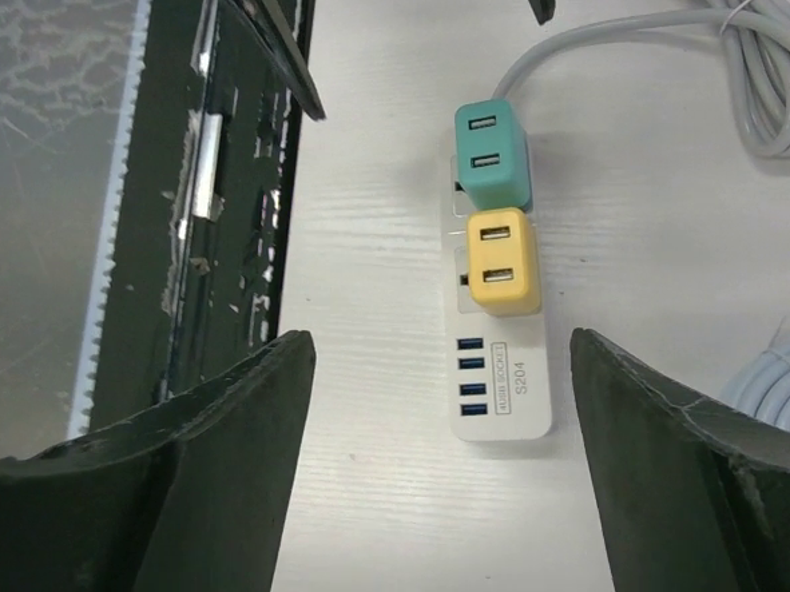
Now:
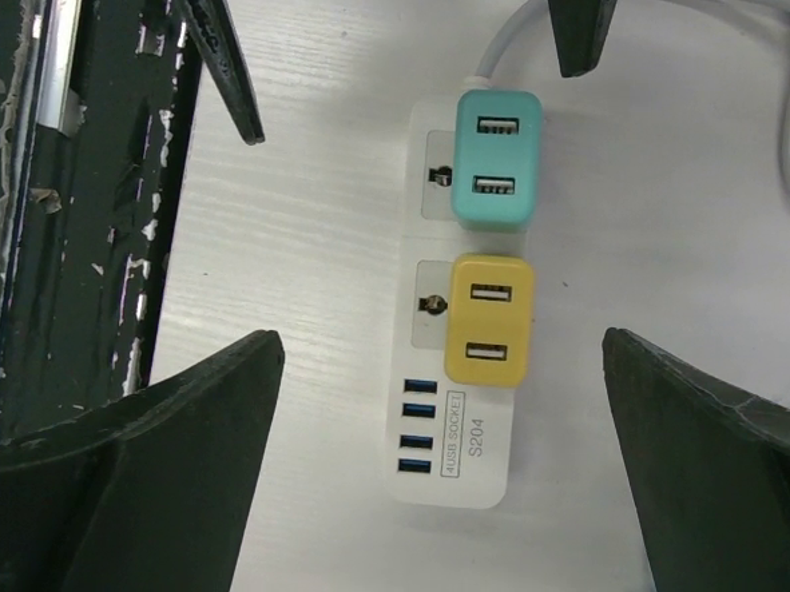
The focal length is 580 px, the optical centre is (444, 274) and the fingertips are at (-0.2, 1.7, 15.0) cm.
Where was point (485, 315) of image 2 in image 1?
[493, 249]
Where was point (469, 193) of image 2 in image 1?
[469, 169]
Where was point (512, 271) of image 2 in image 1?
[508, 215]
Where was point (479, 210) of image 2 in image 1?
[477, 179]
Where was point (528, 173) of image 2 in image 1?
[509, 149]
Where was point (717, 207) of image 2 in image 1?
[696, 179]
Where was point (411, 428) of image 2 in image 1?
[467, 378]
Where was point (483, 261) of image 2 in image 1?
[486, 214]
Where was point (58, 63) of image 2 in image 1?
[206, 174]
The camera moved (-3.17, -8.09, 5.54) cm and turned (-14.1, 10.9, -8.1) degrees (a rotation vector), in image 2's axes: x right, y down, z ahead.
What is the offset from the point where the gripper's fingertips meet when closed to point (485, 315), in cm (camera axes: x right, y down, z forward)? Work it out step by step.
In image 1: (493, 249)
Lens distortion: small
Corrected for the turn = (493, 249) rotated by (14.1, -10.9, 8.1) degrees = (396, 101)
Parallax in y = 101 - 315 = -214 px
Pixels from centre = 101 - 274 = -173 px
Depth = (focal length * move down - pixels from centre * move ahead) / parallax = (580 * (-8.09) - (-173) * 5.54) / (-214) = (-4692.2 - (-958.42)) / (-214) = -3733.78 / (-214) = 17.4 cm
Right of the camera = (x - centre x) * depth / focal length = (485 - 444) * 17.4 / 580 = 1.2 cm
Down from the camera = (y - centre y) * depth / focal length = (315 - 274) * 17.4 / 580 = 1.2 cm
From the fingertips = (right, down, depth) - fingertips = (1.2, 1.2, 17.4) - (-0.2, 1.7, 15.0) = (1.4, -0.5, 2.4) cm
Between the fingers? no
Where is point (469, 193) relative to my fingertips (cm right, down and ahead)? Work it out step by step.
In image 1: (469, 169)
Lens distortion: small
Corrected for the turn = (469, 169) rotated by (14.1, -10.9, 8.1) degrees = (382, 7)
Parallax in y = 7 - 193 = -186 px
Pixels from centre = 7 - 274 = -267 px
Depth = (focal length * move down - pixels from centre * move ahead) / parallax = (580 * (-8.09) - (-267) * 5.54) / (-186) = (-4692.2 - (-1479.18)) / (-186) = -3213.02 / (-186) = 17.3 cm
Right of the camera = (x - centre x) * depth / focal length = (469 - 444) * 17.3 / 580 = 0.7 cm
Down from the camera = (y - centre y) * depth / focal length = (193 - 274) * 17.3 / 580 = -2.4 cm
From the fingertips = (right, down, depth) - fingertips = (0.7, -2.4, 17.3) - (-0.2, 1.7, 15.0) = (0.9, -4.1, 2.3) cm
Between the fingers? no
